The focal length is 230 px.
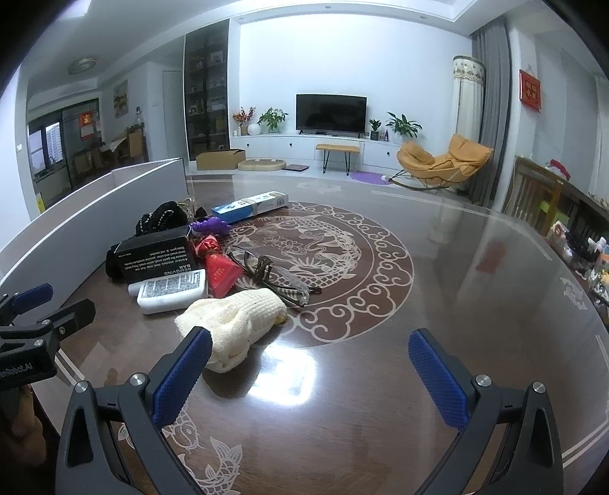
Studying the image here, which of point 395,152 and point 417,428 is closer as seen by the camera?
point 417,428

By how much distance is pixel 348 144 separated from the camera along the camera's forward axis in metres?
2.550

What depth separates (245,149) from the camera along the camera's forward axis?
2.932 m

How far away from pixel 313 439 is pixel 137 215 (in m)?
0.456

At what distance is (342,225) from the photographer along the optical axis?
39.1cm

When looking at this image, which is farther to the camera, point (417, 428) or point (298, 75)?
point (298, 75)

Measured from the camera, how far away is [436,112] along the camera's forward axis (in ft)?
7.005

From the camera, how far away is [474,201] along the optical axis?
209.7cm

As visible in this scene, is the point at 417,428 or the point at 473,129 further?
the point at 473,129

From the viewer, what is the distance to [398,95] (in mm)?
2171

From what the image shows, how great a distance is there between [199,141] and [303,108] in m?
1.707

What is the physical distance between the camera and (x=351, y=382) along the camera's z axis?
17.0 centimetres

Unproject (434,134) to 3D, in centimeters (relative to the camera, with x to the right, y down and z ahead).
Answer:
(156.8, -158.9, 229.5)

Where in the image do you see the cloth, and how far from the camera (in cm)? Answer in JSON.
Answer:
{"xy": [232, 323], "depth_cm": 16.4}

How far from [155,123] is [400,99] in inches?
164.83

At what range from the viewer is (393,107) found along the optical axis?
228.4 cm

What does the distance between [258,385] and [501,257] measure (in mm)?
440

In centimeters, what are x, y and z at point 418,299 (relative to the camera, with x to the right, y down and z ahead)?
(12.7, 4.3, 24.7)
